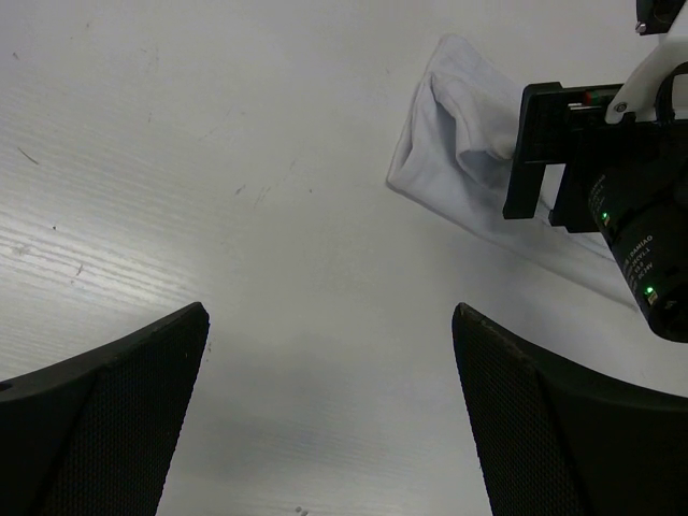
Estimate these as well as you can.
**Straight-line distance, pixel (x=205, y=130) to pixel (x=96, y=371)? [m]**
Around 0.219 metres.

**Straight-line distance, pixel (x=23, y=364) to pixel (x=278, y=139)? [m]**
Around 0.199 metres.

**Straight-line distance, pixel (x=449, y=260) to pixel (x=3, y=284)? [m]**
Around 0.291 metres.

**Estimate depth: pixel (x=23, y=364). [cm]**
21.6 centimetres.

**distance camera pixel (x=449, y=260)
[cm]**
34.1 centimetres.

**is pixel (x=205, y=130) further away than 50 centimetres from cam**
nope

